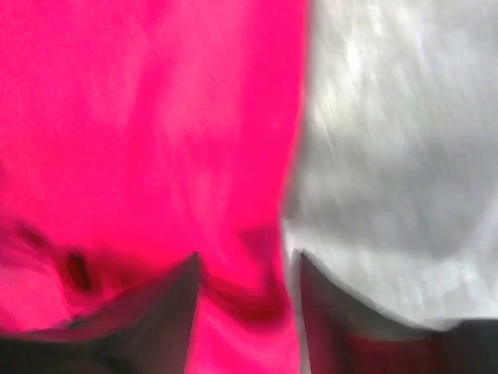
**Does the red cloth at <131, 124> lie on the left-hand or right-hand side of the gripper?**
left

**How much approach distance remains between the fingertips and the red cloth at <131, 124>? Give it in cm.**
5.7

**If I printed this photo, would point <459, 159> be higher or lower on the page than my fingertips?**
higher

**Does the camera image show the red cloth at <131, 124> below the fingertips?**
no

